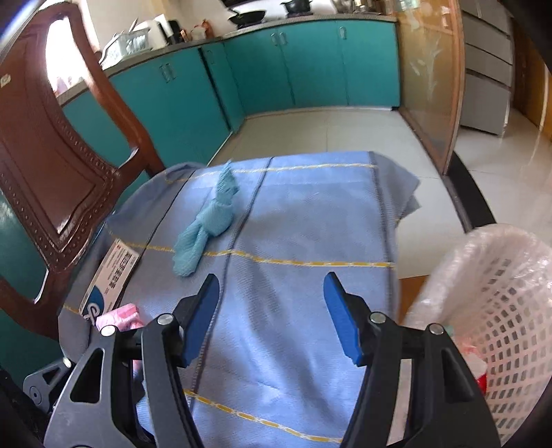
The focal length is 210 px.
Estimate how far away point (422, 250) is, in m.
0.610
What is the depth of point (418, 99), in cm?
90.7
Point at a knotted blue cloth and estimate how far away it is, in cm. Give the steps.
Pixel: (213, 220)
Opposite edges: (197, 214), (223, 231)
Span in the image = sqrt((223 - 197)^2 + (231 - 214)^2) = 31 px
Actual span ≈ 3.8 cm
Depth = focal length * actual span / span in the image = 210 * 3.8 / 31 = 25.7 cm
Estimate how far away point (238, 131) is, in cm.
151.6
